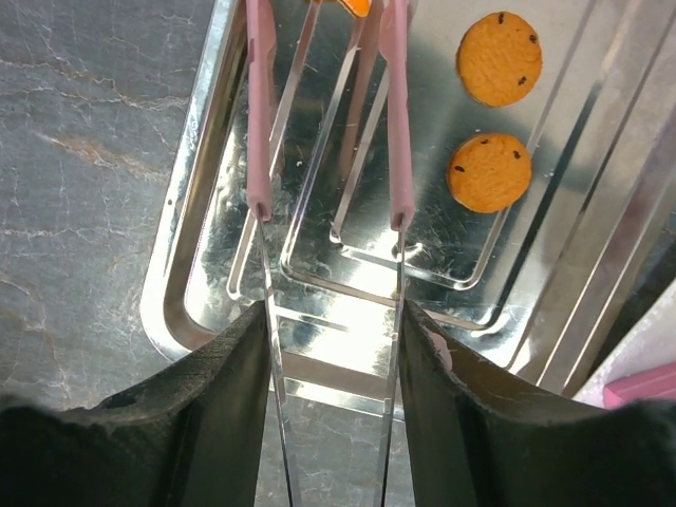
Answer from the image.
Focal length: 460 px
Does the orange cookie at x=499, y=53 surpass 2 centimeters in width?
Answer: Yes
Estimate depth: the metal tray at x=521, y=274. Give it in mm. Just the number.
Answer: 263
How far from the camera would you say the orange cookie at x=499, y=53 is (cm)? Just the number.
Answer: 22.3
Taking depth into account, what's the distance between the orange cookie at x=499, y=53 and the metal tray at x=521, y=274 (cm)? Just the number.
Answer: 12.0
